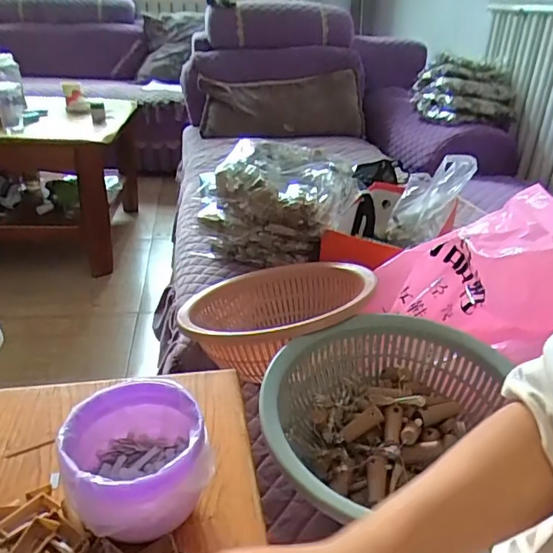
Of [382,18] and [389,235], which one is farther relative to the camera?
[382,18]

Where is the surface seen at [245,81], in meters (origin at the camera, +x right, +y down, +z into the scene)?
(-0.106, -0.681, 1.795)

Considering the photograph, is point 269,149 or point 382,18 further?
point 382,18

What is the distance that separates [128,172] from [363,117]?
1.06m

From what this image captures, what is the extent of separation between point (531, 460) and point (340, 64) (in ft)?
5.78

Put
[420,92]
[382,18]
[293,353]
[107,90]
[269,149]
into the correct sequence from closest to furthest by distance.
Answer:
[293,353] < [269,149] < [420,92] < [382,18] < [107,90]

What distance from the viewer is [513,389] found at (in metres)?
0.37

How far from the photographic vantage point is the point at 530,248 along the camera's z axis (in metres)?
0.60

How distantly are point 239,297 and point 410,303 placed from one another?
0.957 ft

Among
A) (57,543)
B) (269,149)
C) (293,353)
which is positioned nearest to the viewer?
(57,543)

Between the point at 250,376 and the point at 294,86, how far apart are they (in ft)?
4.37

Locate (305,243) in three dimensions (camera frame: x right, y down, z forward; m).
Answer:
(0.052, -0.058, 0.920)

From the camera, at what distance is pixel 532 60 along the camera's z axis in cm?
145.6

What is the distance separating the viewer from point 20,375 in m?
1.32

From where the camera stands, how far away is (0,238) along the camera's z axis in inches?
64.88

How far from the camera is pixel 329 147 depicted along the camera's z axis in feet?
5.66

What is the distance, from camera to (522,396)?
1.176 feet

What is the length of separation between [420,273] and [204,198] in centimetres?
41.8

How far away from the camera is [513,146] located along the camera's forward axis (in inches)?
61.61

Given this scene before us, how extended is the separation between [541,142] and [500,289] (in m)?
1.07

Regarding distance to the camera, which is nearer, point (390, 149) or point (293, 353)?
point (293, 353)

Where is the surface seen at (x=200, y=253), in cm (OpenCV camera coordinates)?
(-15.7, -4.7, 106.1)

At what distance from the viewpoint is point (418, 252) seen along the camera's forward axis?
2.640 ft
